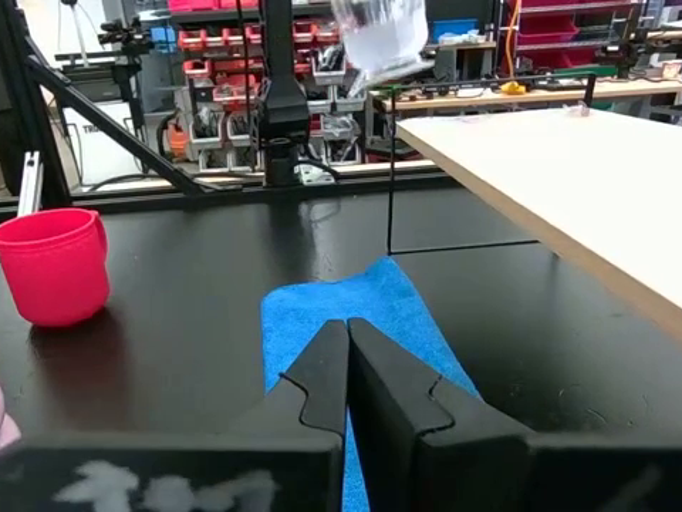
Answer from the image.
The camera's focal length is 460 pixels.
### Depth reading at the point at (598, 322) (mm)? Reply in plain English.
Maybe 401 millimeters.

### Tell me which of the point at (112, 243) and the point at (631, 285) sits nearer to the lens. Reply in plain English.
The point at (631, 285) is in front.

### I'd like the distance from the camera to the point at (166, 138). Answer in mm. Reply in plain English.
It's roughly 3439 millimeters from the lens.

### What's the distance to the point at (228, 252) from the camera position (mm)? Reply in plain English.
The point at (228, 252) sits about 547 millimeters away.

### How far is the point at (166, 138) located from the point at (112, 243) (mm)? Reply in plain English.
About 3172 millimeters apart.

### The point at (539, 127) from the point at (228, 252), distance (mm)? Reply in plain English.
It comes to 352 millimeters.

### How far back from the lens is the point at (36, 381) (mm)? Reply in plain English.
Looks like 336 millimeters.

